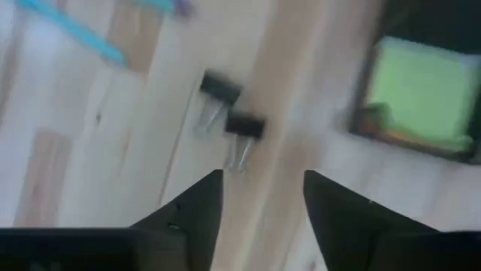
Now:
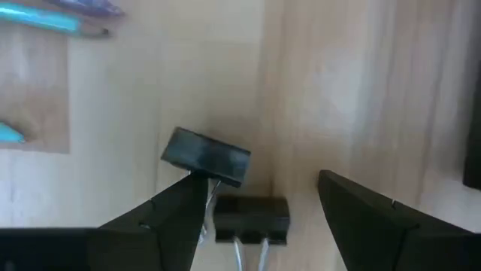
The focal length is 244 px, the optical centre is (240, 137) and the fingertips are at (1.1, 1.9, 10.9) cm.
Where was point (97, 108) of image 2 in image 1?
[169, 57]
